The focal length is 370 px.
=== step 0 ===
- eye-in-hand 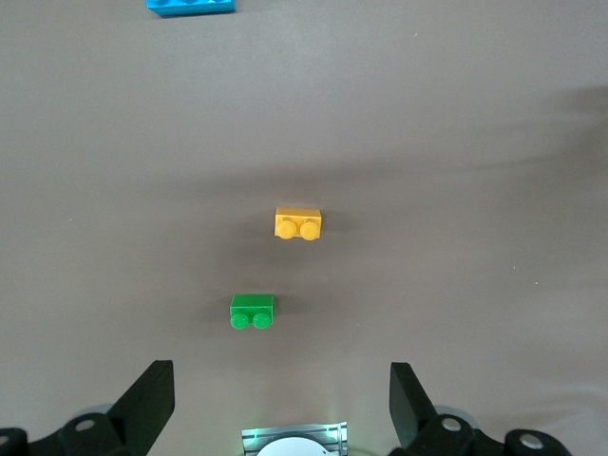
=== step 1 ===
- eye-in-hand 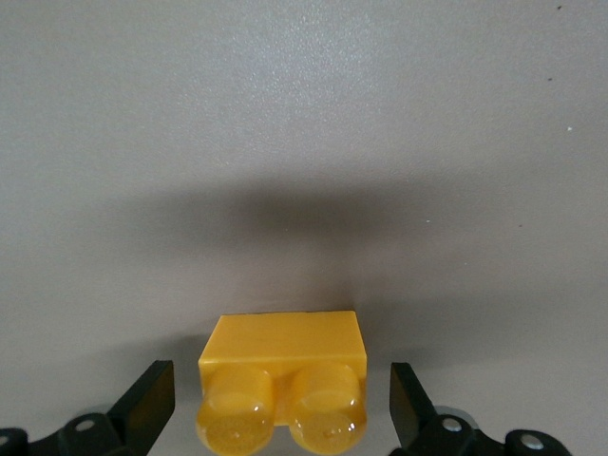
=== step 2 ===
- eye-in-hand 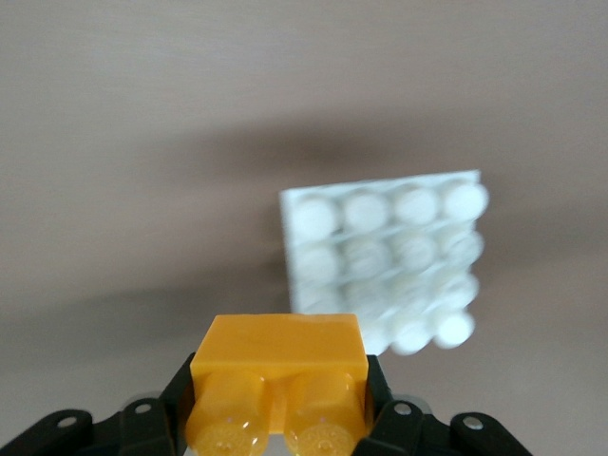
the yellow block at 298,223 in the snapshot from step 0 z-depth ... 50.2 centimetres.
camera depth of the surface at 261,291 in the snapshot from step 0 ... 57.8 centimetres.
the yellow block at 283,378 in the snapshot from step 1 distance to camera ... 13.2 centimetres.
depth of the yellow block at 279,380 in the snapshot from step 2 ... 12.6 centimetres.
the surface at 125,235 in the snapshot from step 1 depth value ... 16.0 centimetres.
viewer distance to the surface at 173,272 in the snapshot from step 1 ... 16.4 centimetres.
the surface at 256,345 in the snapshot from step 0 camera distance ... 61.2 centimetres.
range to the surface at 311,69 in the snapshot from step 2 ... 21.2 centimetres.
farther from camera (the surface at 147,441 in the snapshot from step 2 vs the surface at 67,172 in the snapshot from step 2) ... The surface at 67,172 in the snapshot from step 2.
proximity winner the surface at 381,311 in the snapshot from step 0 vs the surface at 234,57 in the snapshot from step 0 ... The surface at 234,57 in the snapshot from step 0.
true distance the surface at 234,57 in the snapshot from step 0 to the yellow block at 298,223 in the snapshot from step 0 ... 22.7 centimetres.
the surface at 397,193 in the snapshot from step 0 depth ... 53.6 centimetres.
